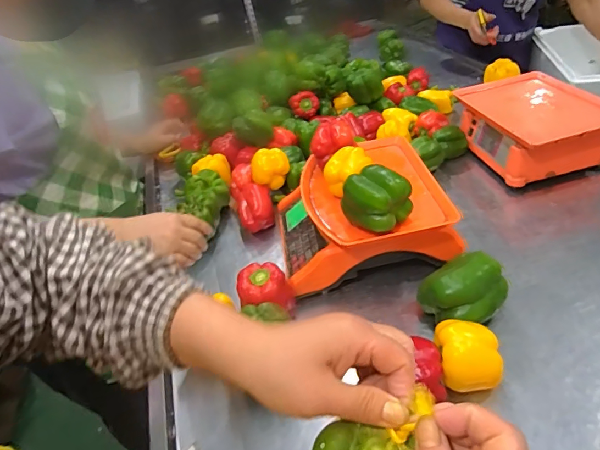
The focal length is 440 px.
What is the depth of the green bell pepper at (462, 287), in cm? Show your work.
Endpoints: (417, 289), (508, 289)
Actual size ≈ 13.1 cm
Size in pixels = 508 - 417 = 91 px
Depth = focal length * actual size / size in pixels = 440 * 13.1 / 91 = 63.3 cm
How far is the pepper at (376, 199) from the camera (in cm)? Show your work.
Endpoints: (340, 200), (411, 201)
Actual size ≈ 10.5 cm
Size in pixels = sqrt((411 - 340)^2 + (201 - 200)^2) = 71 px
Depth = focal length * actual size / size in pixels = 440 * 10.5 / 71 = 65.1 cm
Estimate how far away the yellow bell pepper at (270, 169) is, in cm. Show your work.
Endpoints: (271, 148), (271, 190)
Actual size ≈ 9.1 cm
Size in pixels = 190 - 148 = 42 px
Depth = focal length * actual size / size in pixels = 440 * 9.1 / 42 = 95.3 cm
